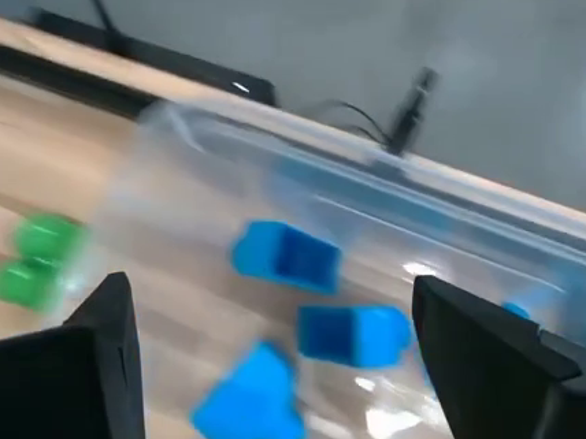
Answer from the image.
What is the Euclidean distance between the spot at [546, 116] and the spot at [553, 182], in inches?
roughly 7.1 inches

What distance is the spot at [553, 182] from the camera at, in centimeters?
roughly 114.6 centimeters

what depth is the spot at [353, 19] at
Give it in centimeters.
roughly 127.0 centimeters

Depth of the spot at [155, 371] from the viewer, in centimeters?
roughly 30.2 centimeters

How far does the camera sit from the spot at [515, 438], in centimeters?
roughly 6.9 centimeters

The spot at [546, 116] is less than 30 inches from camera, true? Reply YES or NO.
NO

